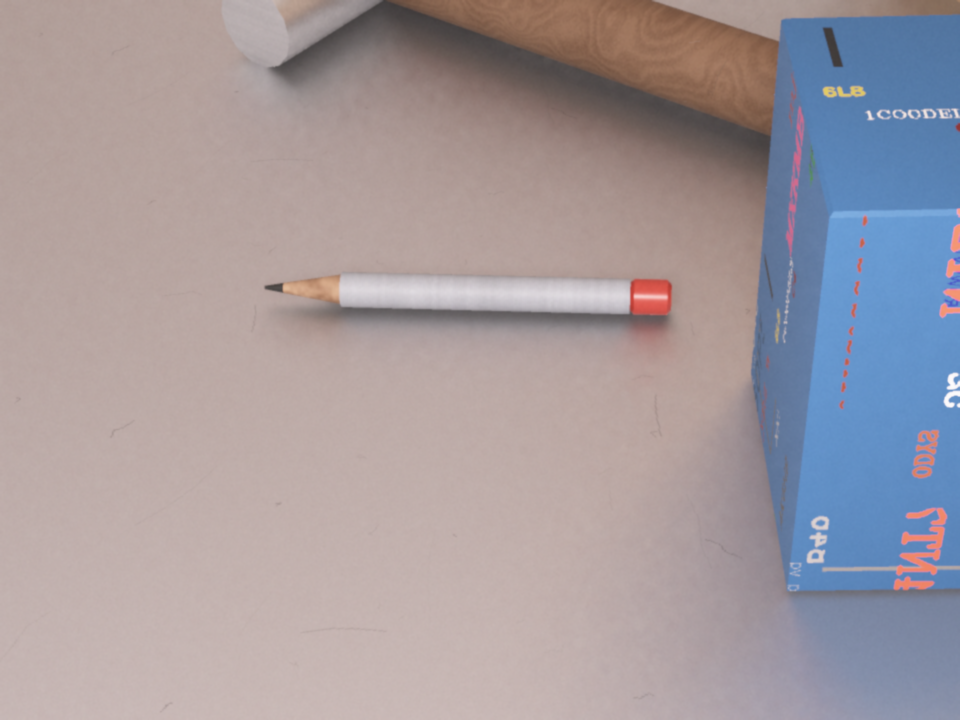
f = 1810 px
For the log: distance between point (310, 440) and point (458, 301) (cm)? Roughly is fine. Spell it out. Six centimetres
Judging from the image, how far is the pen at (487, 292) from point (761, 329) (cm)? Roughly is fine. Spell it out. Seven centimetres
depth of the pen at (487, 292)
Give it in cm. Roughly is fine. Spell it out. Forty-four centimetres
